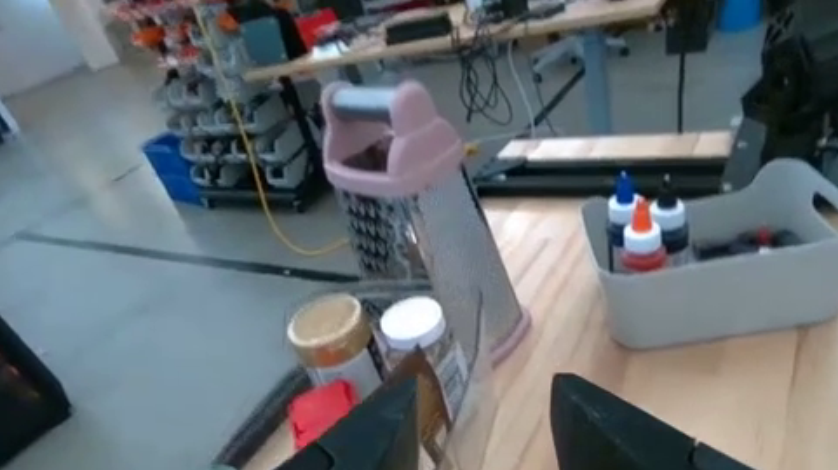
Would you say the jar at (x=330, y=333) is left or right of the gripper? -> Left, that's it.
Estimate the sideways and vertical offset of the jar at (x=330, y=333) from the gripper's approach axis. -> Move 0.088 m left and 0.102 m down.
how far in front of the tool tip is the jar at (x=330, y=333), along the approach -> 0.277 m.
